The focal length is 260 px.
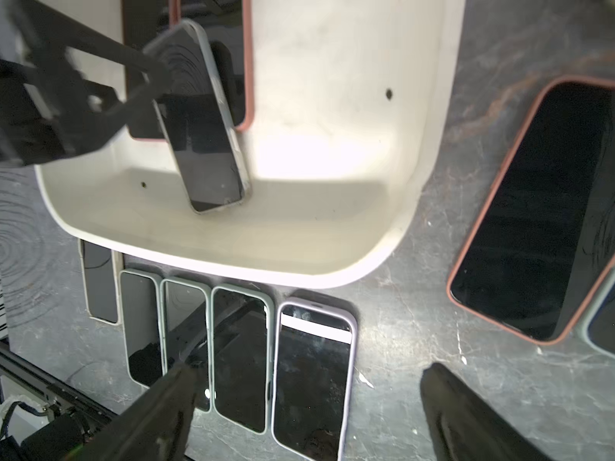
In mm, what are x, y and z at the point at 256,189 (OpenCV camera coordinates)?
(-50, -38, 254)

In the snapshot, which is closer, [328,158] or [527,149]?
[527,149]

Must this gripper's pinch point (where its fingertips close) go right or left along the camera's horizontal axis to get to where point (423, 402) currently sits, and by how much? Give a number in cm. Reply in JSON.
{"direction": "right", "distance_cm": 4.3}

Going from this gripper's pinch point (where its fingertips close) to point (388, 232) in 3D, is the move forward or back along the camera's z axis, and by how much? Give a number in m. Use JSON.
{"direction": "forward", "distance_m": 0.039}

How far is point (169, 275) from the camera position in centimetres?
31.9

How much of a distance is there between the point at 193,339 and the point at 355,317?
0.658ft

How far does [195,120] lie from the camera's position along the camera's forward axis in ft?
0.830

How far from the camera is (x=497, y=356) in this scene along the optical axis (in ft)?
0.636

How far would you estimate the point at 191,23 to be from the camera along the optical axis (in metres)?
0.234

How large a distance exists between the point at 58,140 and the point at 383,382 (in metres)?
0.288

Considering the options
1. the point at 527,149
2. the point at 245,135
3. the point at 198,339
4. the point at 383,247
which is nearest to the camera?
the point at 383,247

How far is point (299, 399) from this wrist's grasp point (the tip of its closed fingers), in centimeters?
19.9

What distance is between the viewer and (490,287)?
7.17 inches

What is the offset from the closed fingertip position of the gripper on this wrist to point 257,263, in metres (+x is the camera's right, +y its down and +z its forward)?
(-0.035, -0.030, 0.081)

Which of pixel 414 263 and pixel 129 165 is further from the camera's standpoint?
pixel 129 165

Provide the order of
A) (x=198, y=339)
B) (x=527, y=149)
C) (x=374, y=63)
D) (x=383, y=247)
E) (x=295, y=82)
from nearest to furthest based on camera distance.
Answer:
(x=383, y=247) < (x=527, y=149) < (x=374, y=63) < (x=295, y=82) < (x=198, y=339)

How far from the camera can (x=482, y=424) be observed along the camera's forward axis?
67 mm

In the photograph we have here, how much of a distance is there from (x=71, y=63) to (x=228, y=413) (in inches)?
13.10

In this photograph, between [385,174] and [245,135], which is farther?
[245,135]

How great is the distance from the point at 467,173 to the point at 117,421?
0.717 ft

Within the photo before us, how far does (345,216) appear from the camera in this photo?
8.88 inches

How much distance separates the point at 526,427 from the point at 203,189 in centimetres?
33.0

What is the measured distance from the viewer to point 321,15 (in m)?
0.207

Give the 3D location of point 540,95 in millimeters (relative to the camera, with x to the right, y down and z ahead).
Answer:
(143, -77, 157)

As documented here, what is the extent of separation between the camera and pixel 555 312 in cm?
16.9

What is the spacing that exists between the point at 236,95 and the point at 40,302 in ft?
1.700

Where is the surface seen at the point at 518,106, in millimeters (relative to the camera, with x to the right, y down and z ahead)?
(138, -76, 167)
